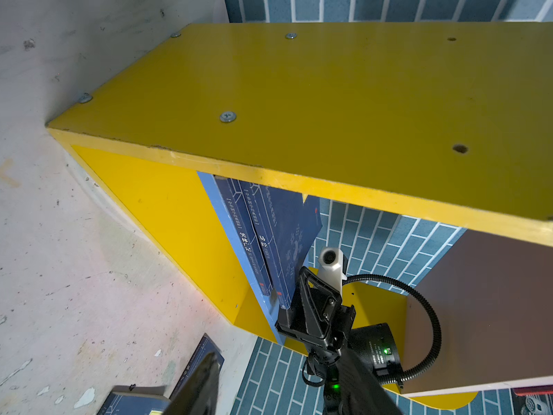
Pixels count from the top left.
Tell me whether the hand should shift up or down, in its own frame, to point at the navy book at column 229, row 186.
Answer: up
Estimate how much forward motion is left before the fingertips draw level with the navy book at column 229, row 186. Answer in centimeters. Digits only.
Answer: 7.7
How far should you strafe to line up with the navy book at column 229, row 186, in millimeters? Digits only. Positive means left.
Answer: 32
